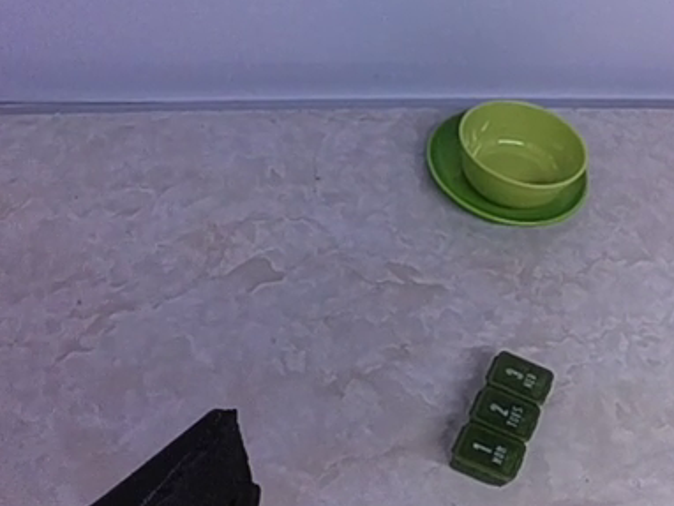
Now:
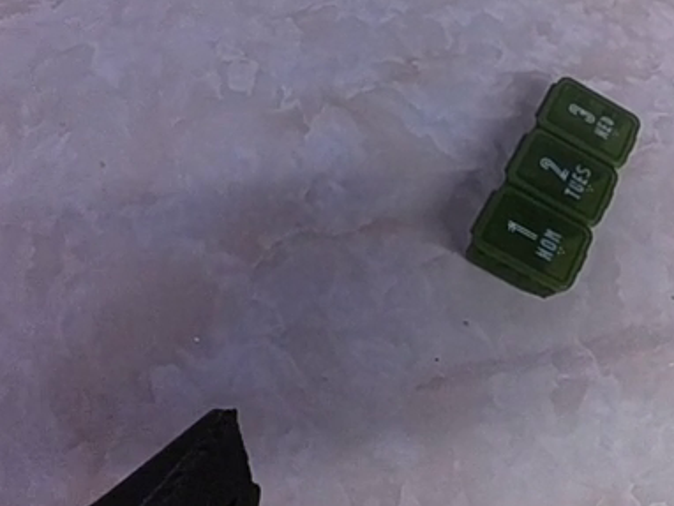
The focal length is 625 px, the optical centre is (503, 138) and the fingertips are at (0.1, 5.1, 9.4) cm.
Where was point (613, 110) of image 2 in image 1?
[535, 369]
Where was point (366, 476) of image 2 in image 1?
out of view
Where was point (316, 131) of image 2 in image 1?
[349, 395]
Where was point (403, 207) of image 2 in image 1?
[408, 439]
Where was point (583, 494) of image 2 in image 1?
out of view
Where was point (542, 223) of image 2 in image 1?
[494, 442]
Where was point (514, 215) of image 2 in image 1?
[477, 440]
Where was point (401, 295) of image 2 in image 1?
[412, 491]
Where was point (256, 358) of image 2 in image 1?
out of view
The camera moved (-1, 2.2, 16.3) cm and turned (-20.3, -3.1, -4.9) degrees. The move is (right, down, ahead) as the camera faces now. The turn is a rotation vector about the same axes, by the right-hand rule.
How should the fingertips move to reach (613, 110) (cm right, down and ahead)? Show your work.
Same point in image 1: (535, 369)
Lens distortion: small
Without the rotation = (535, 369) rotated by (20.3, 3.1, 4.9) degrees = (557, 142)
Shift in x = 557 - 613 = -56 px
Pixels from centre = 557 - 503 = 54 px
Depth = (focal length * move right - pixels from centre * move ahead) / shift = (625 * (-1) - 54 * 16.3) / (-56) = (-625 - 880.2) / (-56) = -1505.2 / (-56) = 26.9 cm
Right of the camera = (x - centre x) * depth / focal length = (613 - 503) * 26.9 / 625 = 4.7 cm
Down from the camera = (y - centre y) * depth / focal length = (110 - 138) * 26.9 / 625 = -1.2 cm
Offset = (right, down, depth) - fingertips = (4.7, -1.2, 26.9) - (0.1, 5.1, 9.4) = (4.6, -6.3, 17.5) cm
Between the fingers? no
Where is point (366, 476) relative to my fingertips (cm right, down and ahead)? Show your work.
Same point in image 1: out of view, so can't triangulate
Depth: about 18.9 cm
Right of the camera: about -4.7 cm
Down from the camera: about 11.6 cm
Offset = (right, down, depth) - fingertips = (-4.7, 11.6, 18.9) - (0.1, 5.1, 9.4) = (-4.8, 6.5, 9.5) cm
Between the fingers? no
